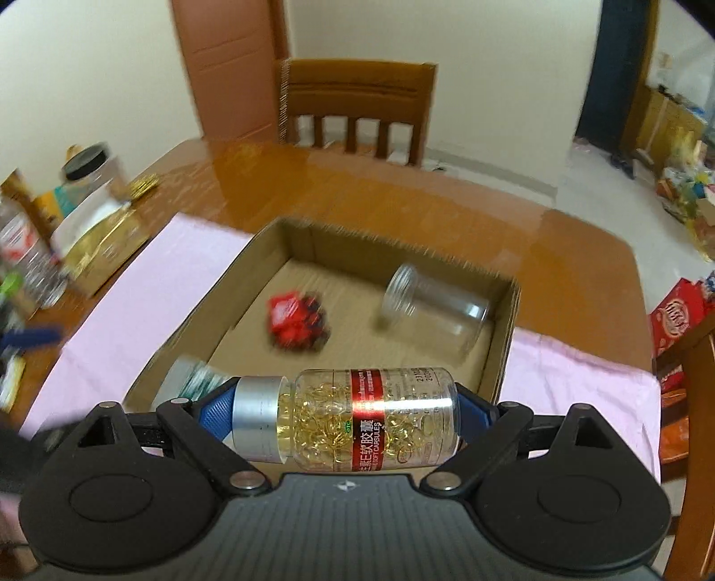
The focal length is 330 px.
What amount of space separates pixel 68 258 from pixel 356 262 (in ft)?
1.362

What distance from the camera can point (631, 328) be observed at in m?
0.311

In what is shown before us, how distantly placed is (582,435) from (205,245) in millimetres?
455

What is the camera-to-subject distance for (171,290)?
0.379 metres

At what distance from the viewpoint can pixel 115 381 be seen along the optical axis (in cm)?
30.6

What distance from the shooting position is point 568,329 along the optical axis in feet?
1.047

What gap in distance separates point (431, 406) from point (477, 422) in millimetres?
17

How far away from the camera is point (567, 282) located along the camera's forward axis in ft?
1.181

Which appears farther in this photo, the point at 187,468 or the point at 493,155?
the point at 493,155

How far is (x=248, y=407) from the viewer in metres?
0.108

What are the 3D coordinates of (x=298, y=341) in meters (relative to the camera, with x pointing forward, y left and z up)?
(0.296, 0.042, -0.030)

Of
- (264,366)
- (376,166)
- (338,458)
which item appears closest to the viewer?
(338,458)

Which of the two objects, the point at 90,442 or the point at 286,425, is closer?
the point at 90,442

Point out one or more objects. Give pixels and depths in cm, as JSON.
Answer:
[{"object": "capsule bottle", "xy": [358, 418], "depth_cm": 10.7}]

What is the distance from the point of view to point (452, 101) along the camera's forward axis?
1.593 m

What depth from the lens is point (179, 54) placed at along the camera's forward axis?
101.4 cm

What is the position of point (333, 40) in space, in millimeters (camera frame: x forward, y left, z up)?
(1533, 74, 1615)

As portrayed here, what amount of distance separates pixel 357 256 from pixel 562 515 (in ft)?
1.026
